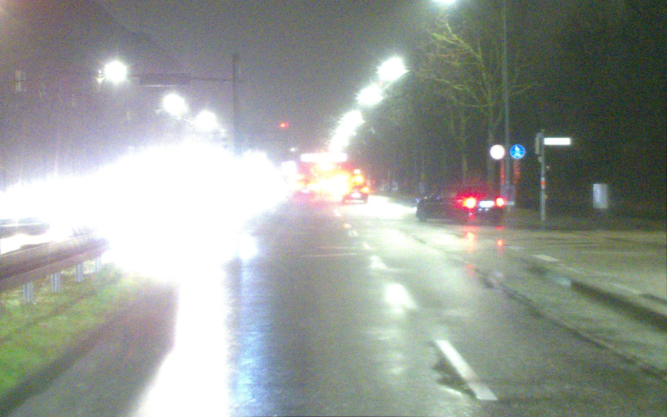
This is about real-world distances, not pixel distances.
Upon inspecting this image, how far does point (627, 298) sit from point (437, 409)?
26.6 feet

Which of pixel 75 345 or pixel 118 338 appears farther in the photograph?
pixel 118 338

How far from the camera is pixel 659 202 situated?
56.0 m

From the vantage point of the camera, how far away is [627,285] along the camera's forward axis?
17276 mm

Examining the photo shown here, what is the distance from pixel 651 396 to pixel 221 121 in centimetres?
3421

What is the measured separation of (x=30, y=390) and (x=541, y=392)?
3.72 meters

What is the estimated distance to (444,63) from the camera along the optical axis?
5658cm

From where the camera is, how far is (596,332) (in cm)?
1236

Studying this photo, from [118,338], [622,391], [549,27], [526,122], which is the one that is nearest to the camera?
[622,391]

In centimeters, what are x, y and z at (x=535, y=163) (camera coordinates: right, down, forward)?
(903, -178, 5259)

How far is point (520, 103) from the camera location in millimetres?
52565

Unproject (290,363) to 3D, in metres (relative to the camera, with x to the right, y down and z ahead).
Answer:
(-0.34, 1.34, 10.08)

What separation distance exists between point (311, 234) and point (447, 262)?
20.6 m

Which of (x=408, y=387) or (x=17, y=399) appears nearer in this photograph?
(x=17, y=399)

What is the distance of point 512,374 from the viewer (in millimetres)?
9724

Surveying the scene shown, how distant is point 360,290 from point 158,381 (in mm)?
7227

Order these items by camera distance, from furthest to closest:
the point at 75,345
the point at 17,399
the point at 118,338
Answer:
the point at 118,338, the point at 75,345, the point at 17,399

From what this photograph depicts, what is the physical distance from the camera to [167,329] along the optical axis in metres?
12.4

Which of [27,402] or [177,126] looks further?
[177,126]

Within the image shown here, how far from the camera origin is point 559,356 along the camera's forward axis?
10729 millimetres

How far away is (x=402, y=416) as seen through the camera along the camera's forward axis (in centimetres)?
794

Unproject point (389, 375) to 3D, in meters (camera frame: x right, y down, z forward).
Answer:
(0.48, 1.39, 9.71)

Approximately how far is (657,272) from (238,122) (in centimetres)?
2449
